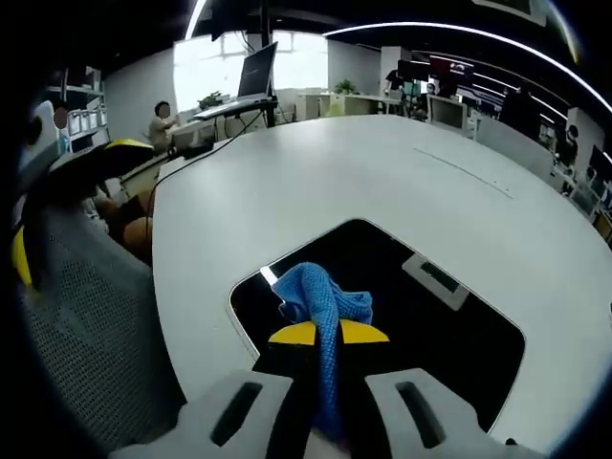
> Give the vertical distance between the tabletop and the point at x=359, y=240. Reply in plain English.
Its height is 0.0 cm.
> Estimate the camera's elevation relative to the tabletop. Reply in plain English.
The camera is at 13.2 cm.
